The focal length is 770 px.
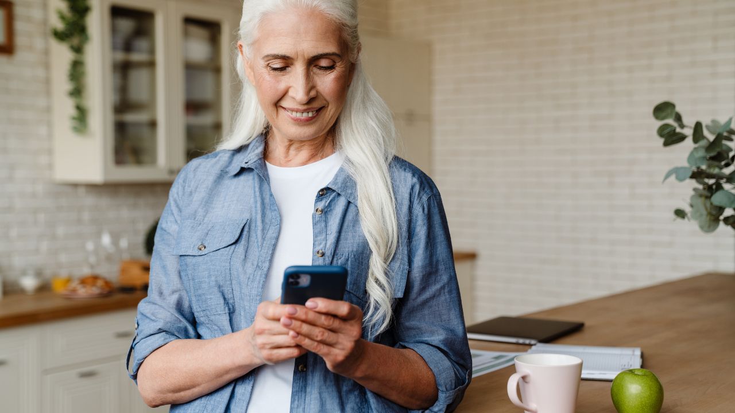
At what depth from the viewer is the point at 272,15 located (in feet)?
4.54

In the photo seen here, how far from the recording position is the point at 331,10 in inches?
54.3

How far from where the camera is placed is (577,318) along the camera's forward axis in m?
2.51

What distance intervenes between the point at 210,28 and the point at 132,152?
32.4 inches

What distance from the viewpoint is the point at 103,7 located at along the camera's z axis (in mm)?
3621

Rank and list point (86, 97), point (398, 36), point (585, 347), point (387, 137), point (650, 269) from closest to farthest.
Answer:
1. point (387, 137)
2. point (585, 347)
3. point (86, 97)
4. point (650, 269)
5. point (398, 36)

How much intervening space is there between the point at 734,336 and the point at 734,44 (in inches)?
97.2

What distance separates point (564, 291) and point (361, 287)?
361cm

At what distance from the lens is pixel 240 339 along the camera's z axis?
130cm

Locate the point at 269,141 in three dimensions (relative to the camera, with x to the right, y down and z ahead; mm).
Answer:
(-210, -139, 1628)

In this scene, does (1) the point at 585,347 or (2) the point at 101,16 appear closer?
(1) the point at 585,347

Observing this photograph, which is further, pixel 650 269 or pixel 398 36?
pixel 398 36

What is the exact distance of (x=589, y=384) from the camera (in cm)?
170

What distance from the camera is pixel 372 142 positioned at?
152 centimetres

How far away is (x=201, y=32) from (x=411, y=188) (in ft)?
9.70

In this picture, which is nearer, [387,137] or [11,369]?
[387,137]

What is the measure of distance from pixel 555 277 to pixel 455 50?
1686 mm

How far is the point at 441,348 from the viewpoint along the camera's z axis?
4.68 feet

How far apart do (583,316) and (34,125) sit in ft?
9.08

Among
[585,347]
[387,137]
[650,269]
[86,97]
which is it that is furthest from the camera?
[650,269]

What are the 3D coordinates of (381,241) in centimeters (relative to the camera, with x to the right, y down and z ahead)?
(3, 6, 142)

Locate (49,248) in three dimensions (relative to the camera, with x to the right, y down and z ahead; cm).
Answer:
(-161, 21, 386)

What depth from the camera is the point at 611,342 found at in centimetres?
216
